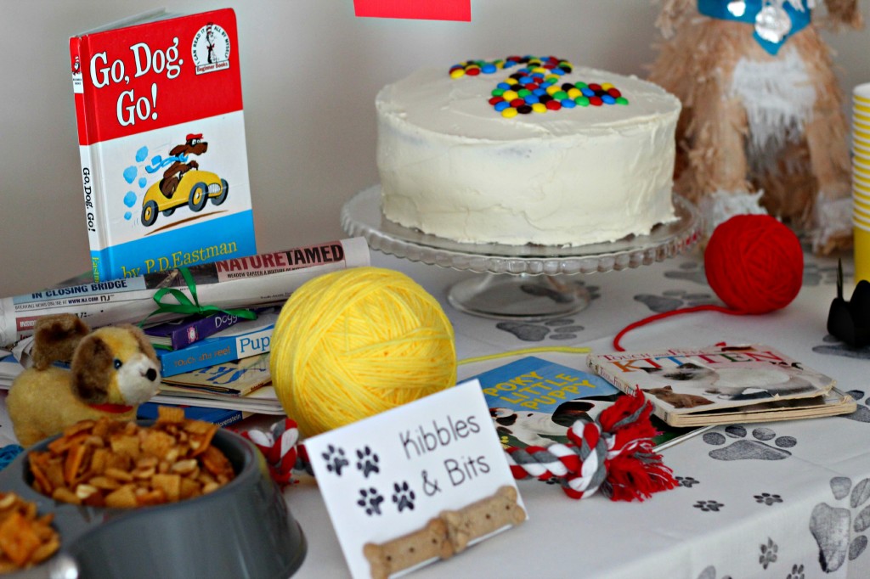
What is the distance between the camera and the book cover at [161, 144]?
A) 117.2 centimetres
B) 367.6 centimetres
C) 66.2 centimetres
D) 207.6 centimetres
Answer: A
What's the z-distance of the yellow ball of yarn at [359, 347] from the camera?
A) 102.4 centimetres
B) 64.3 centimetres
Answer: A
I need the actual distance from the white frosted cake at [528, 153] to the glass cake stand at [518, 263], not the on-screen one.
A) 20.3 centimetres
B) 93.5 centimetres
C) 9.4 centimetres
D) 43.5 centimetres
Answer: C
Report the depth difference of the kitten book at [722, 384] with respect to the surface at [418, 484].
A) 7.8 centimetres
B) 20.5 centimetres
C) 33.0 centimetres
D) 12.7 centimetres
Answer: B
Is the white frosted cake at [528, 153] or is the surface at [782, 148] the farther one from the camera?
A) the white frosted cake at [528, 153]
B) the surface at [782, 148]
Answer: B
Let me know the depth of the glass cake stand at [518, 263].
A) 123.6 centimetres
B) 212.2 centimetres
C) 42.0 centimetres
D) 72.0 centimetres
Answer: A
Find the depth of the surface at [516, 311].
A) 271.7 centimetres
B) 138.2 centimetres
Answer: B
